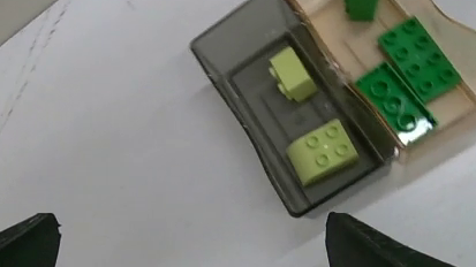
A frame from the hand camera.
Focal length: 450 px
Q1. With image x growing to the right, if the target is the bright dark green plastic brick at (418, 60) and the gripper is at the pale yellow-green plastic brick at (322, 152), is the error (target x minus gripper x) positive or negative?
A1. positive

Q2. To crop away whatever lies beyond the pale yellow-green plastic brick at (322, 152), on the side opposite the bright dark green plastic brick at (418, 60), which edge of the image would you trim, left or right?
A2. left

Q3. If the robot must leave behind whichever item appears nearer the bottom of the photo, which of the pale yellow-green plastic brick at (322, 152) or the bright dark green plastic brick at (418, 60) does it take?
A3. the bright dark green plastic brick

